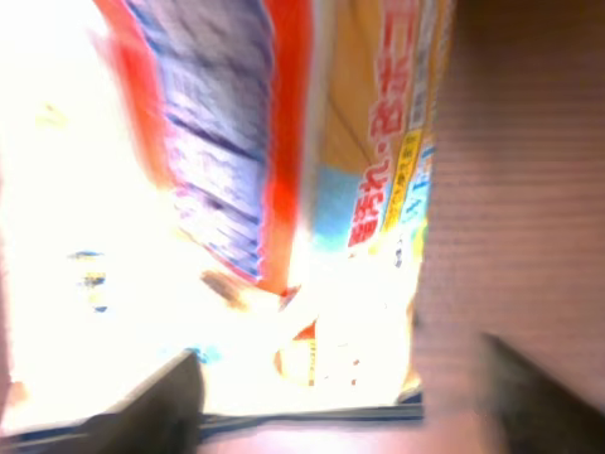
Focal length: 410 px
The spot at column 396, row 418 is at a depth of 18.7 cm.
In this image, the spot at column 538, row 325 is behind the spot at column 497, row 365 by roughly 8.1 cm.
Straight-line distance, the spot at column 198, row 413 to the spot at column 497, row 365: 6.0 cm.
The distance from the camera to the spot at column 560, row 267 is 14.4 cm.
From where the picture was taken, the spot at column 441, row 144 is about 12.4 cm away.
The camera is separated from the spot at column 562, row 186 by 12.9 cm.
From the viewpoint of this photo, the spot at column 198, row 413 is 8.4 cm away.
